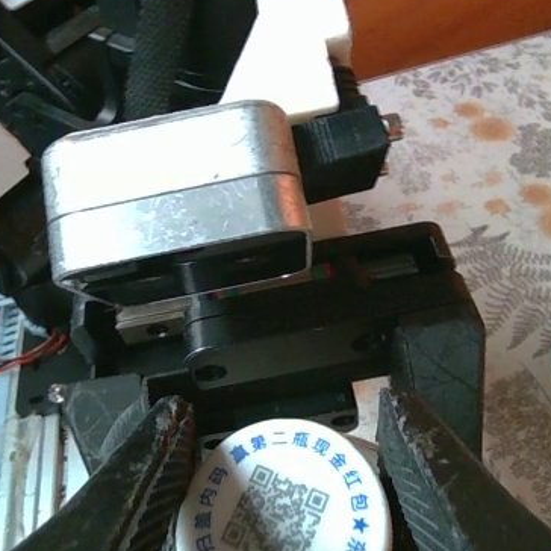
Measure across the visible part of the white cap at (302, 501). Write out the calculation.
True size ≈ 2.7 cm
Edges: (183, 501), (386, 501)
Apparent size = 386 - 183 = 203 px
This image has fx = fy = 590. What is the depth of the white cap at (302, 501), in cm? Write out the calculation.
Distance = focal length × true size / apparent size = 590 × 2.7 / 203 = 7.8 cm
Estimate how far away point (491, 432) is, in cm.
38.1
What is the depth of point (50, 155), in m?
0.094
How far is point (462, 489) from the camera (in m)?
0.061
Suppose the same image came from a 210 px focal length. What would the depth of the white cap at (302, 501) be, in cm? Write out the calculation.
Distance = focal length × true size / apparent size = 210 × 2.7 / 203 = 2.8 cm
